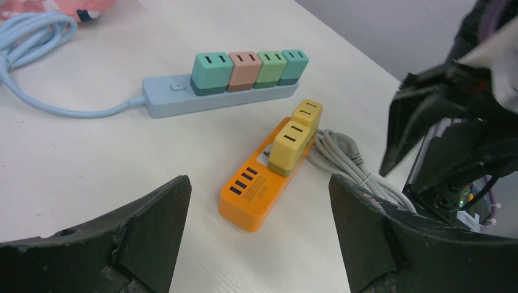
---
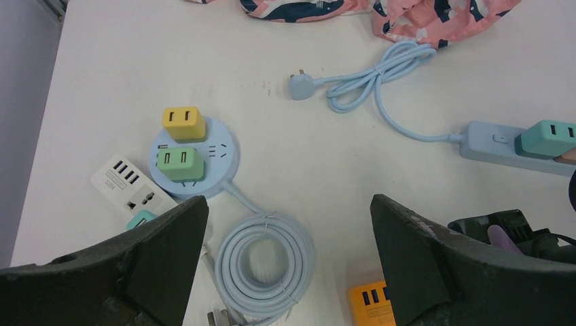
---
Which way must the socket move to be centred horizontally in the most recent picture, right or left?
right

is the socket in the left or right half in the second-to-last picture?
left

